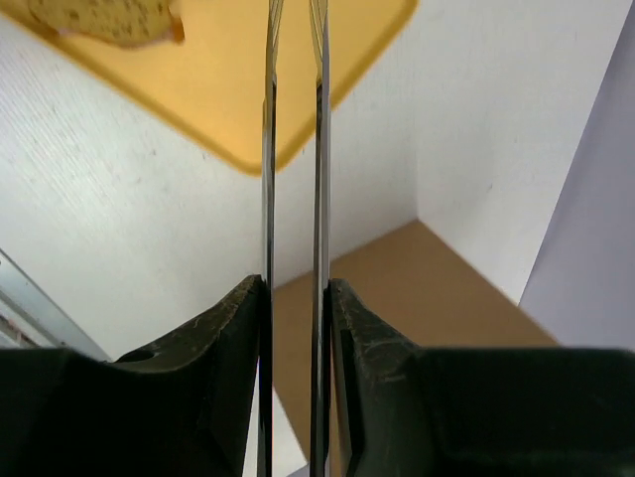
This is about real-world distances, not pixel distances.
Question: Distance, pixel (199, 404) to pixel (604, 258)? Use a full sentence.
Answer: Measured point to point, pixel (199, 404) and pixel (604, 258) are 76.1 centimeters apart.

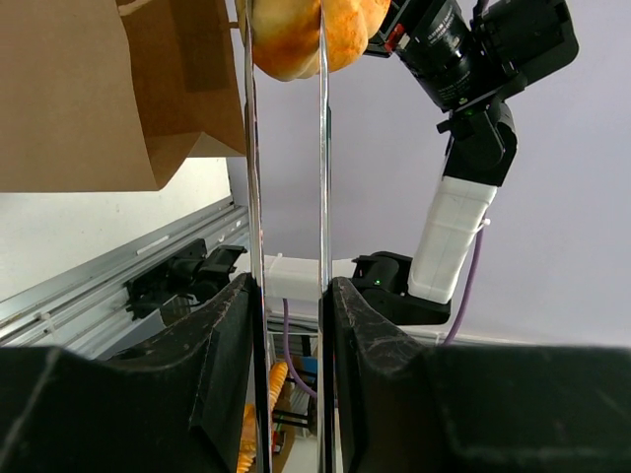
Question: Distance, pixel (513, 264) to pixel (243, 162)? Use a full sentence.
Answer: Measured point to point, pixel (513, 264) and pixel (243, 162) are 61.4 centimeters apart.

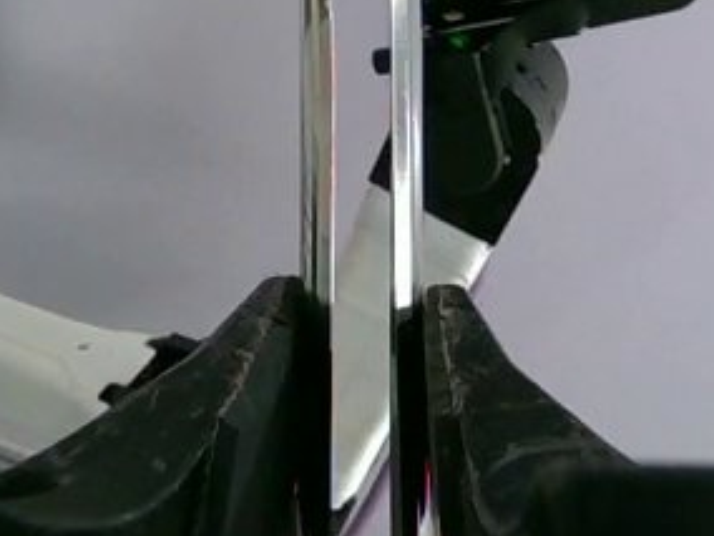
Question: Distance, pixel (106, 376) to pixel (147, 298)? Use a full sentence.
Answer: Measured point to point, pixel (106, 376) and pixel (147, 298) are 36.1 centimeters apart.

